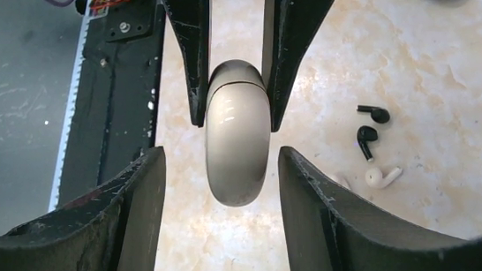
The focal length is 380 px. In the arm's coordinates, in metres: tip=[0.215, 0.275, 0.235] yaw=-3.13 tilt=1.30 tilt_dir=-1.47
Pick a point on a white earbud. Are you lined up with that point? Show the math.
White earbud: pixel (376, 180)
Where the gripper would land if lowered straight down: (222, 155)
Gap right in the picture ≈ 0.067 m
Gap up in the picture ≈ 0.031 m (measured in the arm's xy plane; from this camera angle, the point appears below the landing spot)
Picture right, in the arm's axes = (cos(yaw), sin(yaw)) = (cos(-3.13), sin(-3.13)) = (-1.000, -0.012)
Picture up, in the arm's axes = (-sin(yaw), cos(yaw)) = (0.012, -1.000)
Move = gap right × picture right + gap up × picture up = 0.067 × (-1.000, -0.012) + 0.031 × (0.012, -1.000) = (-0.067, -0.032) m
New position = tip + move = (0.215, 0.275) + (-0.067, -0.032) = (0.148, 0.243) m
Length of the move = √((-0.067)² + (-0.032)²) = 0.074 m
Lined up (within 0.02 m)? 0.074 ≥ 0.02, so no
